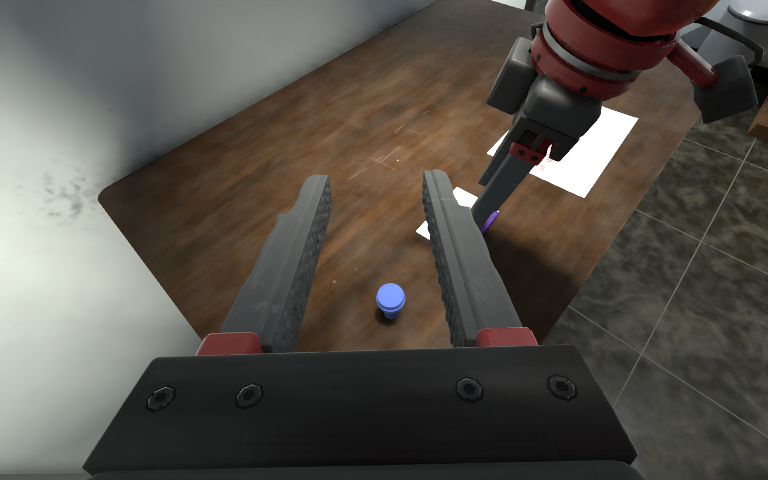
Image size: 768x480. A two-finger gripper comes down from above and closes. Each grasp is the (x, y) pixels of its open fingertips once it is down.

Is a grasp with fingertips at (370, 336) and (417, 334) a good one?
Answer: No

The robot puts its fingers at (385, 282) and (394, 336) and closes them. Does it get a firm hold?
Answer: Yes

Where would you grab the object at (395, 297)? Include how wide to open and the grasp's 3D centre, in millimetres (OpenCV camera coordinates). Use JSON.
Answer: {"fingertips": [[368, 309], [413, 305]], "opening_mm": 48, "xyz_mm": [8, 73, 363]}

